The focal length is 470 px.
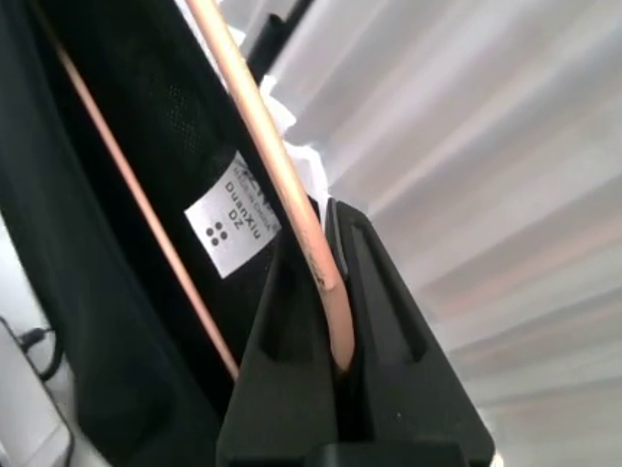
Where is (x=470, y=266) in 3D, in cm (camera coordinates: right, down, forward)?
(42.3, 8.7, 127.6)

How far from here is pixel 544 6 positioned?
968 millimetres

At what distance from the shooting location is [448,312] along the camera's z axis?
4.567 ft

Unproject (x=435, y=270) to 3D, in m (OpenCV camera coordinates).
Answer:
(0.355, 0.106, 1.367)

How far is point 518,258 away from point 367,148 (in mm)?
523

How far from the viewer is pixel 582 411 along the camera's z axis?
1.157 metres

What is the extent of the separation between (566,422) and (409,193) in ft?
2.295

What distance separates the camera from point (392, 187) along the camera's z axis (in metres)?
1.400

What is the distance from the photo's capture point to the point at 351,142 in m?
1.470

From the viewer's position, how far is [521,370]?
1.246 metres

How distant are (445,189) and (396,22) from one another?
1.481 ft

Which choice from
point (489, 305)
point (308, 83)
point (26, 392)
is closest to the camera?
point (26, 392)

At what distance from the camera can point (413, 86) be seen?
4.095 feet

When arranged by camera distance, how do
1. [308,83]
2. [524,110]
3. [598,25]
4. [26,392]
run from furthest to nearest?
[308,83]
[524,110]
[598,25]
[26,392]

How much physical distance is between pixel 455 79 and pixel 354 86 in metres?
0.328

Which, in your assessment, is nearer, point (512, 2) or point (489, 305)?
point (512, 2)

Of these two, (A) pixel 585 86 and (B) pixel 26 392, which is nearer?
(B) pixel 26 392

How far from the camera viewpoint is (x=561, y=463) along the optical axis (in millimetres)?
1239

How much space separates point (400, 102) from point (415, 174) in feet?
0.660

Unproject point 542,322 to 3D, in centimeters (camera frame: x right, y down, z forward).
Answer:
(56.2, 21.7, 117.1)

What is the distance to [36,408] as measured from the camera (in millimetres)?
733

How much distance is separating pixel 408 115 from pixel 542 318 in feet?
2.020

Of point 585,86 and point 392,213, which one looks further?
point 392,213
